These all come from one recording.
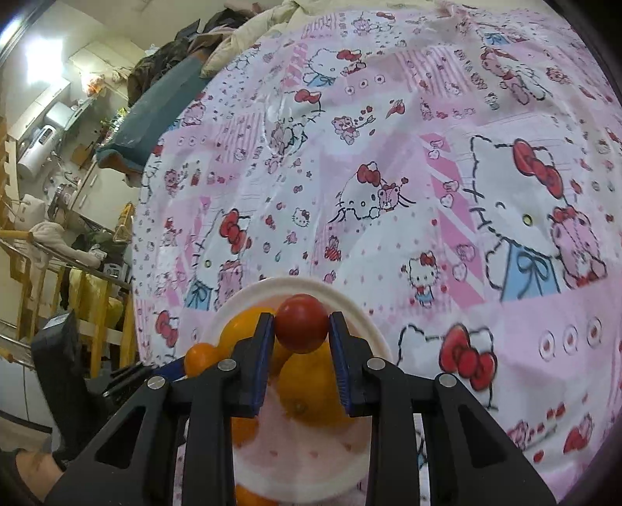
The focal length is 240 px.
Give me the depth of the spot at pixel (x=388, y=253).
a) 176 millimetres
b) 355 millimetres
a
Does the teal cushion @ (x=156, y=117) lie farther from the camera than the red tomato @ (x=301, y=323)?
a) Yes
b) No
a
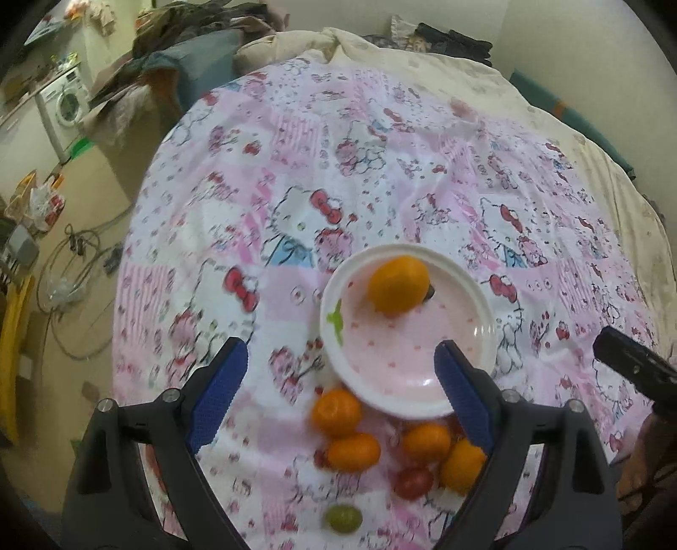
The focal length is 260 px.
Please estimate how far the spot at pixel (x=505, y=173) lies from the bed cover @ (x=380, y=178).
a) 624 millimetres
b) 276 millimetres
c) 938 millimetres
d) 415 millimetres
b
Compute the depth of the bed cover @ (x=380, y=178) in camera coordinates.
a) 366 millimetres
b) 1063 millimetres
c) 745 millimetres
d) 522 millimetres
a
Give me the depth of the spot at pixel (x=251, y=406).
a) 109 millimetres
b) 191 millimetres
b
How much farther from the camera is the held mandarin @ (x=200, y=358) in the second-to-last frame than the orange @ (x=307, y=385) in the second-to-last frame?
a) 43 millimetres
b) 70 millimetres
a
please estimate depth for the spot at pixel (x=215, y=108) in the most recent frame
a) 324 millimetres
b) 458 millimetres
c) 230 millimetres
a
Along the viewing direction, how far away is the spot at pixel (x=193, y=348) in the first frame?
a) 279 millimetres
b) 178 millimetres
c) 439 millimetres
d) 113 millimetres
b
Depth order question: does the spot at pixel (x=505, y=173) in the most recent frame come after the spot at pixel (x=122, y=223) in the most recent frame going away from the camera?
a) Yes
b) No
b
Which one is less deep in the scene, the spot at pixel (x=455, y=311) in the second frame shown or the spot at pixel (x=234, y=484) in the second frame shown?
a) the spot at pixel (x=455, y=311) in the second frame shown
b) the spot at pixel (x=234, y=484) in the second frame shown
b
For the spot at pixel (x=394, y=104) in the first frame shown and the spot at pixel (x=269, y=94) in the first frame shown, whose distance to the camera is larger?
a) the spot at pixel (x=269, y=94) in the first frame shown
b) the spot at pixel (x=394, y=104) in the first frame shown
a
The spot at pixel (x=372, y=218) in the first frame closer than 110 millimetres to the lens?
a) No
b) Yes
a
